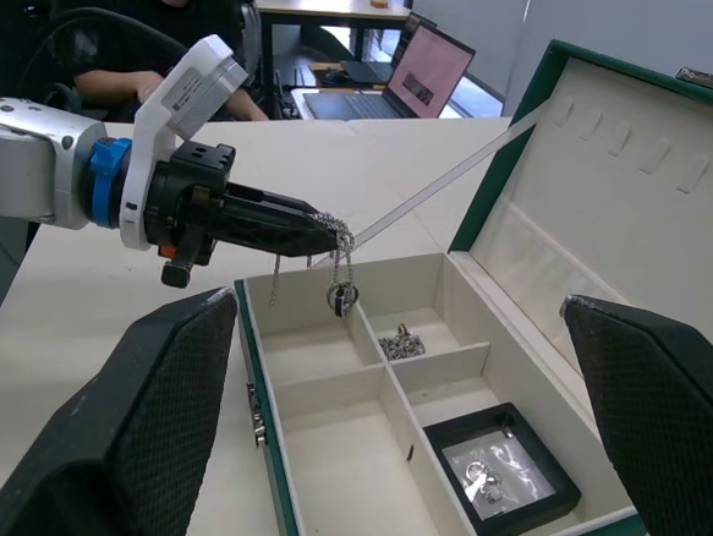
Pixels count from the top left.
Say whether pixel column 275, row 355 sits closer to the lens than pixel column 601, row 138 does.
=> No.
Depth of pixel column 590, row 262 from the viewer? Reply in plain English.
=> 29.2cm.
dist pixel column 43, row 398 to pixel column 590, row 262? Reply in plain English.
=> Around 36.1cm.
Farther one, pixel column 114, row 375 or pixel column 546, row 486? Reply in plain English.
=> My answer is pixel column 546, row 486.
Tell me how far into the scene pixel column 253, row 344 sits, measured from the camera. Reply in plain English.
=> The camera is 29.1cm from pixel column 253, row 344.
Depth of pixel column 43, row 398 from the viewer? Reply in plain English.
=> I'd say 31.4cm.
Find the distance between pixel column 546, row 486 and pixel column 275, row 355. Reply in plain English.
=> ~19.6cm
